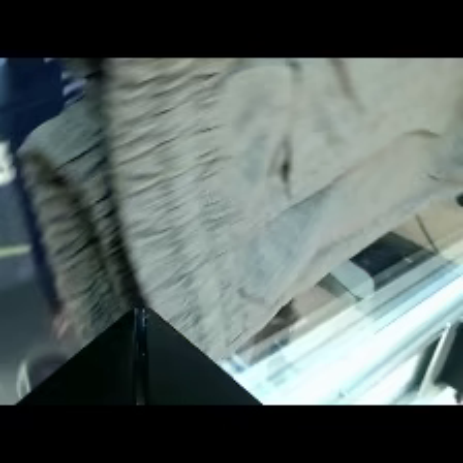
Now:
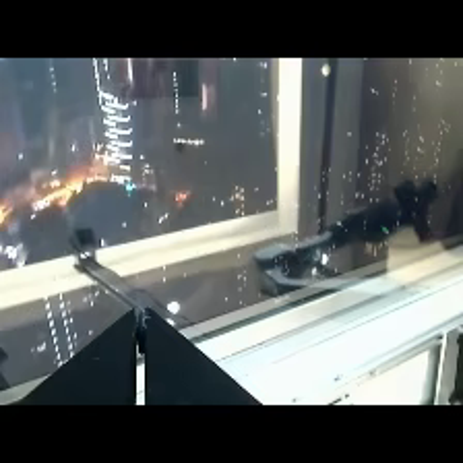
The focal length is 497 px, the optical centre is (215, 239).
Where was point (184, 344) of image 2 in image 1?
on the gripper
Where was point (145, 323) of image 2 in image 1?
on the gripper
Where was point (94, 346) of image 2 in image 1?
on the gripper
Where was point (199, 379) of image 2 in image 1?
on the gripper
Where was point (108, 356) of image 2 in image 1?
on the gripper
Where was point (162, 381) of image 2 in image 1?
on the gripper
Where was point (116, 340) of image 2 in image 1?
on the gripper
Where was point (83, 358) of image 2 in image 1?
on the gripper
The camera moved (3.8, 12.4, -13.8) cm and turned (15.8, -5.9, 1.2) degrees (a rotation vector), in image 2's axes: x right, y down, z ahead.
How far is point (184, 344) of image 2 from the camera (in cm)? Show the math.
Same point in image 1: it moves with the camera, so can't triangulate
Estimated depth ≈ 13.1 cm
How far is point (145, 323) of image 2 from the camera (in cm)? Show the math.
Same point in image 1: it moves with the camera, so can't triangulate
Estimated depth ≈ 14.6 cm
